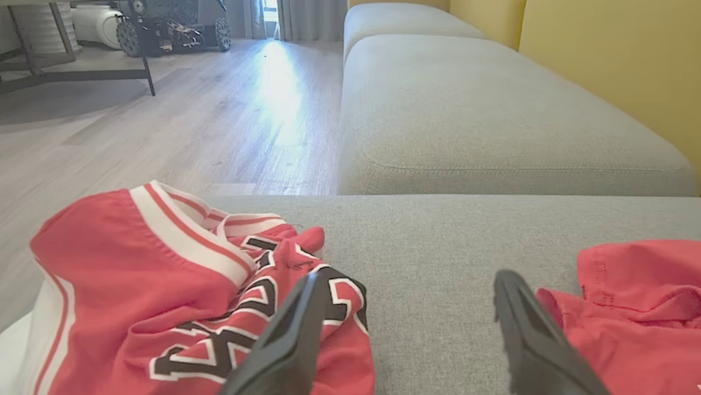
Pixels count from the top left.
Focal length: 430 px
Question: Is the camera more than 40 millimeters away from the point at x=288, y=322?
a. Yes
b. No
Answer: a

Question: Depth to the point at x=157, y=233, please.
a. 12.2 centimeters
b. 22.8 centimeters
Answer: b

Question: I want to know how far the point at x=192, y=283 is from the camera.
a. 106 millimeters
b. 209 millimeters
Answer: b

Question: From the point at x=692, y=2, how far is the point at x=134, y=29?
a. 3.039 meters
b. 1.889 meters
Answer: a

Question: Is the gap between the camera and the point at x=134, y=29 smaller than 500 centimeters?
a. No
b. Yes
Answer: b

